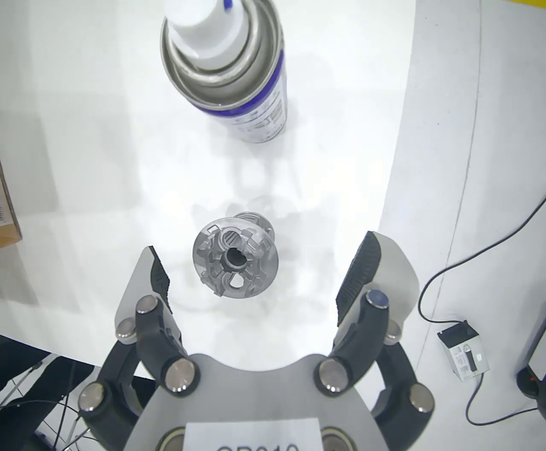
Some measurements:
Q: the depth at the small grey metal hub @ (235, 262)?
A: Around 13.4 centimetres.
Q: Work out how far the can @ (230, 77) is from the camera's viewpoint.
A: Around 6.3 centimetres.
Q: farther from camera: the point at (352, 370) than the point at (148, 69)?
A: Nope.
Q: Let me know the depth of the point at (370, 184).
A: Around 15.7 centimetres.
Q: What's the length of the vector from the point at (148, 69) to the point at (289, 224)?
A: Around 16.6 centimetres.
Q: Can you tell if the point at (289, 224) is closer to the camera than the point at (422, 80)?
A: Yep.
